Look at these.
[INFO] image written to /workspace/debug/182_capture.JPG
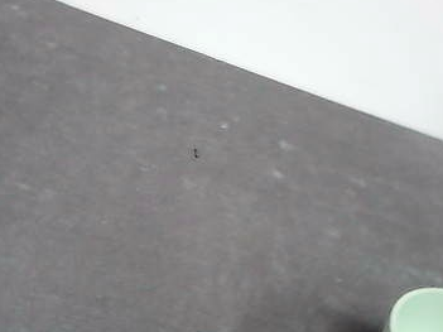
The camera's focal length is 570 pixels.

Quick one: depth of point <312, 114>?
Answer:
Roughly 67.9 cm.
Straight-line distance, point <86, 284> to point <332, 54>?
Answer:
About 51.3 cm, straight-line.
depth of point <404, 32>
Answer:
Around 71.4 cm.
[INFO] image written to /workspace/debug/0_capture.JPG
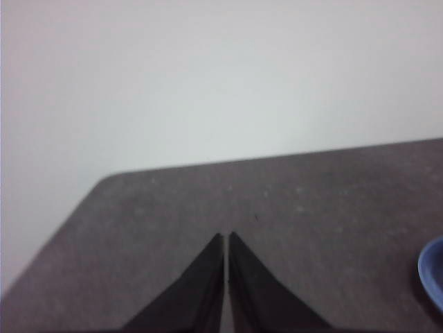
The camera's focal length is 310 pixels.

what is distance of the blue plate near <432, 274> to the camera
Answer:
Looks like 35.7 cm.
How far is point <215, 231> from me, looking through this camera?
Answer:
49.5 cm.
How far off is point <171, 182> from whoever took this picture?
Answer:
Around 68.8 cm.
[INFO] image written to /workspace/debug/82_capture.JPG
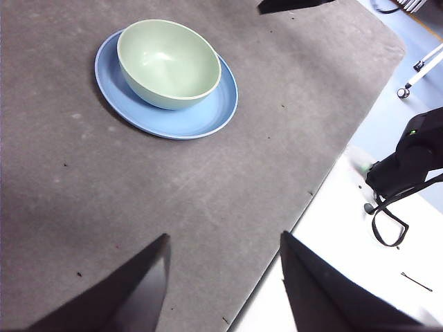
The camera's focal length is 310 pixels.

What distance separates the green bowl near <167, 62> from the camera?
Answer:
Looks like 47.4 cm.
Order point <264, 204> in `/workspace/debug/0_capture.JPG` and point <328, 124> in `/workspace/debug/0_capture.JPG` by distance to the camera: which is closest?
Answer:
Point <264, 204> in `/workspace/debug/0_capture.JPG` is nearer.
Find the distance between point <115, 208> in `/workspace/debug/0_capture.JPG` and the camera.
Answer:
About 59.8 cm from the camera.
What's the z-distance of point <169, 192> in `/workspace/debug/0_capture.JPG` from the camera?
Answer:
Point <169, 192> in `/workspace/debug/0_capture.JPG` sits about 64.3 cm away.
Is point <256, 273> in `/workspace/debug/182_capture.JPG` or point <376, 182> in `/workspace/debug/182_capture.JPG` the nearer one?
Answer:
The nearer one is point <256, 273> in `/workspace/debug/182_capture.JPG`.
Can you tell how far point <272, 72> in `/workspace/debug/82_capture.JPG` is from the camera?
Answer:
Estimated at 57.2 cm.
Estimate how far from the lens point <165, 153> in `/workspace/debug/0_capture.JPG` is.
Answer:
Point <165, 153> in `/workspace/debug/0_capture.JPG` sits about 74.6 cm away.
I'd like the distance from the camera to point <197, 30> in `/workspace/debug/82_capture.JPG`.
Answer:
The depth is 55.0 cm.
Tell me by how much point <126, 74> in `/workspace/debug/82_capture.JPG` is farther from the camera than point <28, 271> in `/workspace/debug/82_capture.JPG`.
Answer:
Point <126, 74> in `/workspace/debug/82_capture.JPG` sits 8.9 cm further back.
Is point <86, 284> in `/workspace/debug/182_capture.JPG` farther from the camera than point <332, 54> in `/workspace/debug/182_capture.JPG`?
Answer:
no
